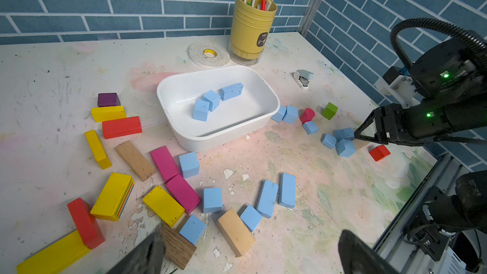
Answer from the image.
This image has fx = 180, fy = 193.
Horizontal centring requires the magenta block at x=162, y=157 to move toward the right.
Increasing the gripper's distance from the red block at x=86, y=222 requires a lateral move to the right.
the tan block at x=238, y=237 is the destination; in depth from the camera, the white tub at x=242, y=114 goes closer
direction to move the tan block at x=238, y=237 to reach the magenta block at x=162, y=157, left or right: left
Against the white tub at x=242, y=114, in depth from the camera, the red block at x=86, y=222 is closer.
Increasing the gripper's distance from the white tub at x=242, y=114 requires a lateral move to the right.
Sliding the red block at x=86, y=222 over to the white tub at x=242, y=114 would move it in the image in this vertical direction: up.
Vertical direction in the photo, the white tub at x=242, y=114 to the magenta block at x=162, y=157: down.
